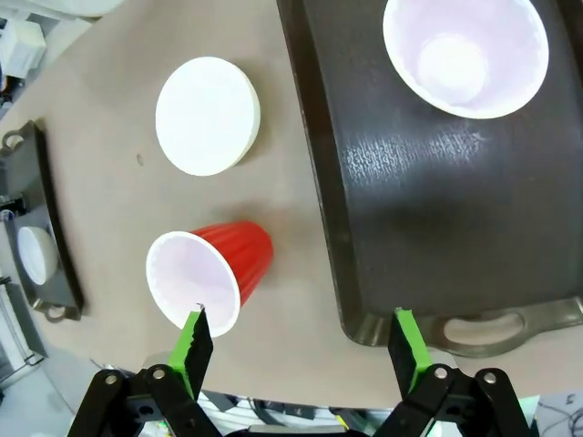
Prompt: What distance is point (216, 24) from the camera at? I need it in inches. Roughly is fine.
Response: 12 in

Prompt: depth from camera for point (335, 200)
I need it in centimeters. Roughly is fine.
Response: 30 cm

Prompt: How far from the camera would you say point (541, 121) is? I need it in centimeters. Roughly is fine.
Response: 23 cm

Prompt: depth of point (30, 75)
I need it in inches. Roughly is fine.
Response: 65 in

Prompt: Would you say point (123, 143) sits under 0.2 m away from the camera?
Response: no

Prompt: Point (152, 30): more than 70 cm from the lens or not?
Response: no

